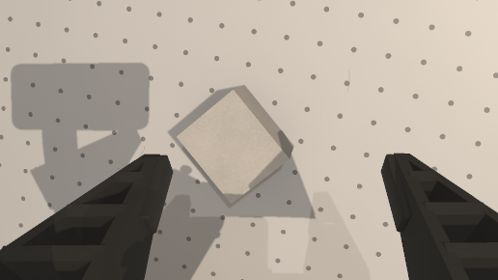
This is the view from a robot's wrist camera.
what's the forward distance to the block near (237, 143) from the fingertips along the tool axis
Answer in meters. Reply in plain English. The forward offset of the block near (237, 143) from the gripper's fingertips along the tool axis is 0.04 m.
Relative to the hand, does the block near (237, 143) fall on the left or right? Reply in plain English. With the gripper as reference, the block near (237, 143) sits to the left.
